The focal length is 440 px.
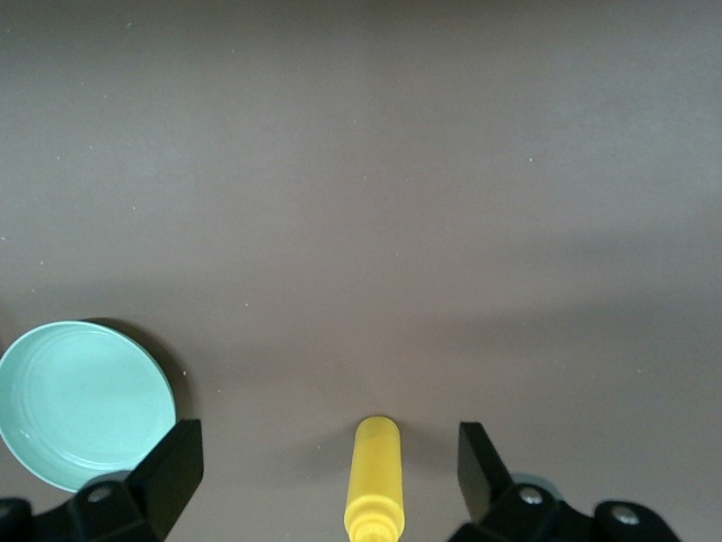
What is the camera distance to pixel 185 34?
41.5 cm

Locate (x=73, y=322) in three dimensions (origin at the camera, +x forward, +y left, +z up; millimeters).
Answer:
(447, 299, -51)

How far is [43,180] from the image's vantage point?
1.467ft

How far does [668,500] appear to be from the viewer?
47.0 cm

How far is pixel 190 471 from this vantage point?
140 mm

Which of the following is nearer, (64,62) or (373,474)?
(373,474)

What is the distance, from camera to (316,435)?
48.0cm

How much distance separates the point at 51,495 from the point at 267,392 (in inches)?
11.76

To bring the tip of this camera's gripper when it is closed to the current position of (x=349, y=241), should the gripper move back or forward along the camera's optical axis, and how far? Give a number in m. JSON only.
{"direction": "forward", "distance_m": 0.277}

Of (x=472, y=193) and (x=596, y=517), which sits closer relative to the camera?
(x=596, y=517)

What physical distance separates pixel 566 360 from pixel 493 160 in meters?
0.218

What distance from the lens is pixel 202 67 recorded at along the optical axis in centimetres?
41.9

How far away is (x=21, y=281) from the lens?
1.535ft

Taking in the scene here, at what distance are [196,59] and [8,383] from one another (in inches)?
15.70

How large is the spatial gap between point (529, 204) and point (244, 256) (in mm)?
291

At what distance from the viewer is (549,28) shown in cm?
39.8

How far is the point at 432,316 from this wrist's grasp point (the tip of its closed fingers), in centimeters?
29.8

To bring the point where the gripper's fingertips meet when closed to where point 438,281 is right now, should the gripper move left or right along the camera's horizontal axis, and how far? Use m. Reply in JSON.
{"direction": "right", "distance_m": 0.086}

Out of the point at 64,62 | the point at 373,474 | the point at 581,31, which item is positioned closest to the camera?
the point at 373,474

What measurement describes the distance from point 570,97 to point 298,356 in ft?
1.215

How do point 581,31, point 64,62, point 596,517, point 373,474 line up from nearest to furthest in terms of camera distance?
1. point 596,517
2. point 373,474
3. point 581,31
4. point 64,62

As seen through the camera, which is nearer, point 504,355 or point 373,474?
point 373,474

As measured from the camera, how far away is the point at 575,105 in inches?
16.07

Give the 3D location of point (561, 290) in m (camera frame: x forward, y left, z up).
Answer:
(0.438, -0.199, -0.018)

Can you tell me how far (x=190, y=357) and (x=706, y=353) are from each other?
0.539 meters

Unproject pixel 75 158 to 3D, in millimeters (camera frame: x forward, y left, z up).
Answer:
(442, 295, 117)

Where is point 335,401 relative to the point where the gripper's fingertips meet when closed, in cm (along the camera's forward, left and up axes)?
(30.8, 2.0, -7.9)
